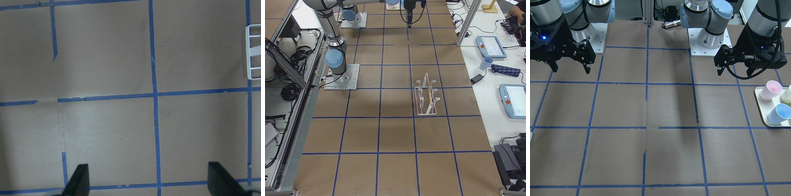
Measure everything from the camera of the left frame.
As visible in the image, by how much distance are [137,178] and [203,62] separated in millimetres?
345

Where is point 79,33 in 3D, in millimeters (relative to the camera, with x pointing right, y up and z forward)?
(-125, 158, 482)

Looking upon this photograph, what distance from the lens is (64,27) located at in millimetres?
481

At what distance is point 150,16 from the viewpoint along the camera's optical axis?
473 millimetres

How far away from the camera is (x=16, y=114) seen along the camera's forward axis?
1.670 feet

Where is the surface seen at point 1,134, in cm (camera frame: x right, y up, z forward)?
(-34.0, -9.5, 51.6)

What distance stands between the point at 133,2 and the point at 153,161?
404mm

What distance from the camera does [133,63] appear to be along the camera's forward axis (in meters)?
0.487

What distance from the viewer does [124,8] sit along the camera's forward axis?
1.548 feet

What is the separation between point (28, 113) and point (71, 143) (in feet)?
0.452

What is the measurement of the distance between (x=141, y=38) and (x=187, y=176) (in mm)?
375

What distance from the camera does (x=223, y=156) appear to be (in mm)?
510

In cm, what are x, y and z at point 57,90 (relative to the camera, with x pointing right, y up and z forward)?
(-18.6, 2.0, 50.0)

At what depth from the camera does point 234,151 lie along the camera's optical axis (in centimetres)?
50.7

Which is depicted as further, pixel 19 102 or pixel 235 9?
pixel 19 102

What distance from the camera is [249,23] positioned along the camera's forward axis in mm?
471

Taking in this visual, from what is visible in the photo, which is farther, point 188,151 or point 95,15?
point 188,151

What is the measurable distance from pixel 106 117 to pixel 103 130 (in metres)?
0.034

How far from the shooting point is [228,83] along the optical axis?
48.8 centimetres

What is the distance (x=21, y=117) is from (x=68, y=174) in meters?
0.193
